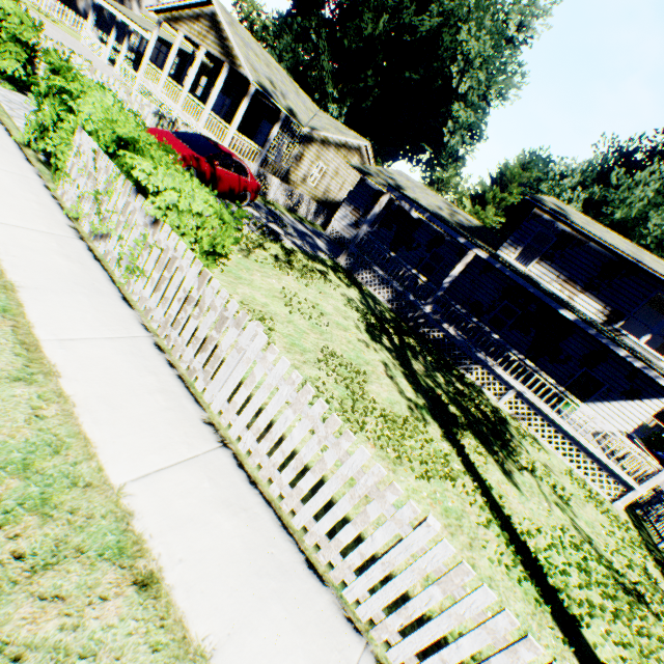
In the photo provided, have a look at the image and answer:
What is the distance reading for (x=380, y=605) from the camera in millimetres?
2918

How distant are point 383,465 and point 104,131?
6802 millimetres

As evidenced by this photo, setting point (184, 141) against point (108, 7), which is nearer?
point (184, 141)

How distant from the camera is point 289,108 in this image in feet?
62.7

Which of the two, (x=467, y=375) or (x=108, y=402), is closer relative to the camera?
(x=108, y=402)

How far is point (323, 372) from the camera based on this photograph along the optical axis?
6594mm

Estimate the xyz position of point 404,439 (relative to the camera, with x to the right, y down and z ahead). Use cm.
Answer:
(137, 204, 631)

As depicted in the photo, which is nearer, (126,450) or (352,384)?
(126,450)

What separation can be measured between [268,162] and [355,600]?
24.6 meters

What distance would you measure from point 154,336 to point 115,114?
3741 millimetres

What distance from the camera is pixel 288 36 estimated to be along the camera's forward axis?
4609 centimetres

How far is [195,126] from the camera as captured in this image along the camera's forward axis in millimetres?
18984

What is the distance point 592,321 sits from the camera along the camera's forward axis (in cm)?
1451

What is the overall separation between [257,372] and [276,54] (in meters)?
59.7

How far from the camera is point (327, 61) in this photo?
148 ft

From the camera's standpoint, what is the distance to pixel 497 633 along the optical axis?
246cm

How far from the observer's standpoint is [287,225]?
673 inches

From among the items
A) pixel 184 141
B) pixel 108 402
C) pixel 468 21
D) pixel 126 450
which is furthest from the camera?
pixel 468 21

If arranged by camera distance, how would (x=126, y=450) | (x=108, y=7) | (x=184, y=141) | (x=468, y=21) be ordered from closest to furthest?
(x=126, y=450), (x=184, y=141), (x=108, y=7), (x=468, y=21)

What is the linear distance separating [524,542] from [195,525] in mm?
6052

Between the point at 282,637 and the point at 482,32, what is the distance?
1841 inches

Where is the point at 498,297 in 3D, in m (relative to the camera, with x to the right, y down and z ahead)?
(9.13, -1.91, 18.20)

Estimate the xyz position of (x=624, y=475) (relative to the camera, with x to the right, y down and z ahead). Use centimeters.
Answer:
(1036, 510, 1178)
